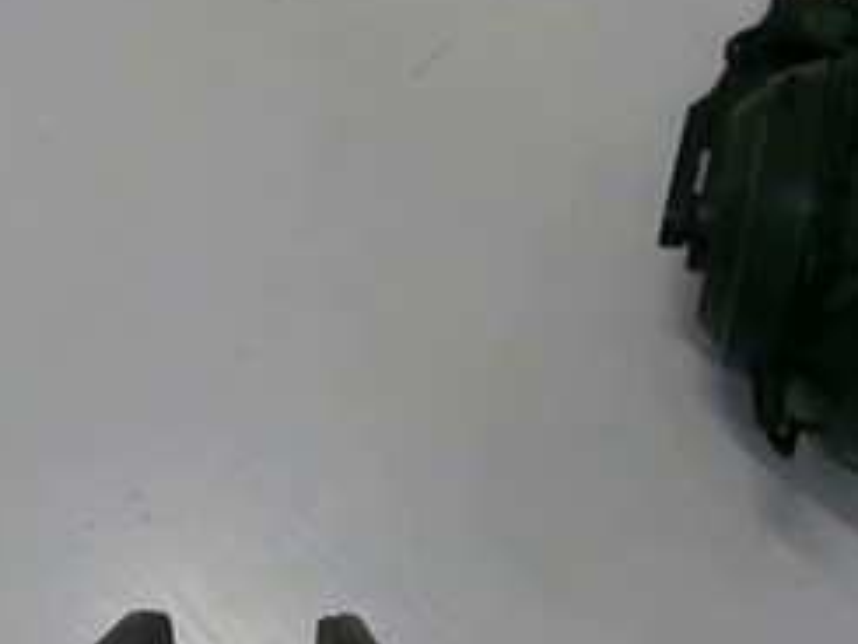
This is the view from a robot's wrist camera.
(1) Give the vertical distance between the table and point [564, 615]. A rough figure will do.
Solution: 0.00 m
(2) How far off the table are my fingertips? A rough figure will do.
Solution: 0.20 m
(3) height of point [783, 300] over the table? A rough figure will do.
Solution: 0.06 m
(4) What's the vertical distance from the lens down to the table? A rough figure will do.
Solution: 0.34 m
